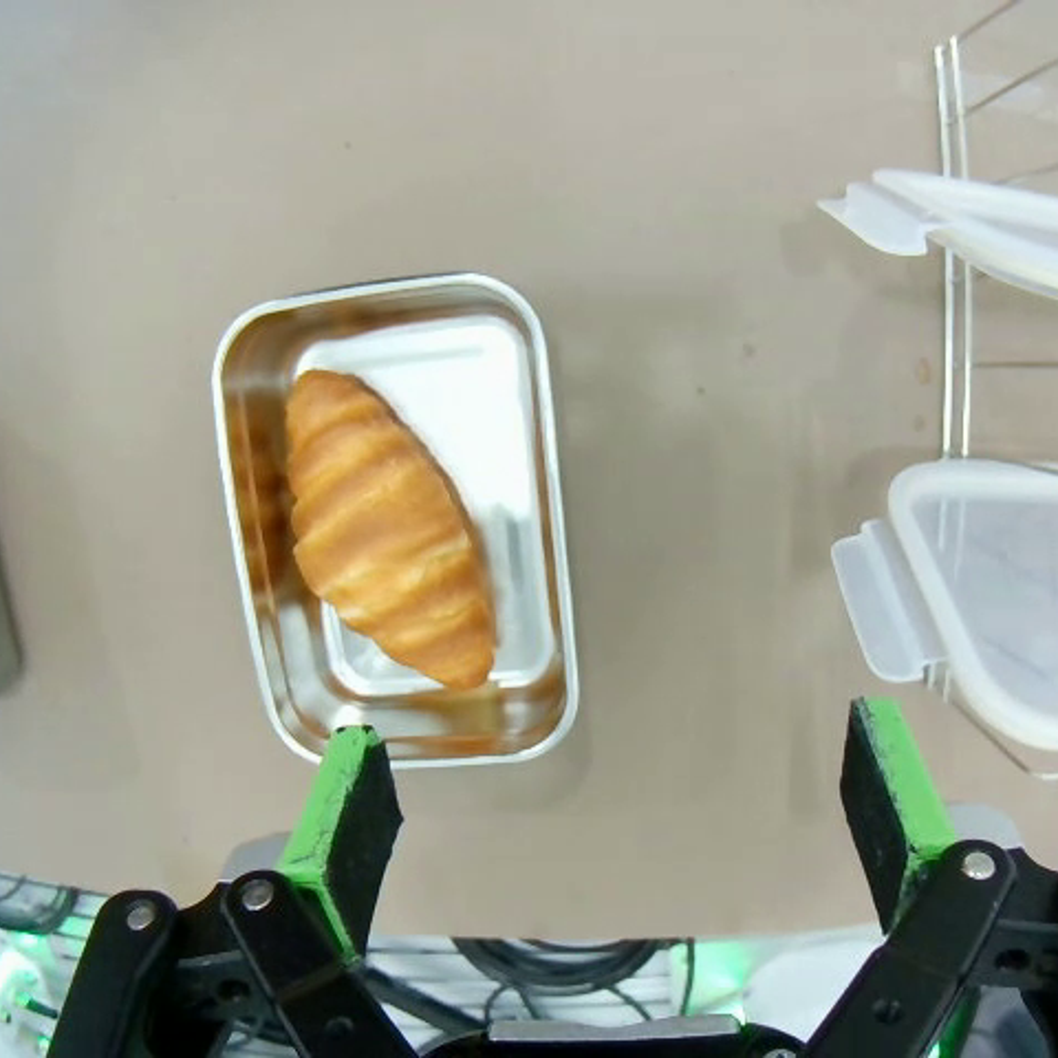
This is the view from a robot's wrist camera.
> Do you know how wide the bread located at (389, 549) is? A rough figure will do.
Approximately 3 inches.
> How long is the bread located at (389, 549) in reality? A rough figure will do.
Roughly 6 inches.
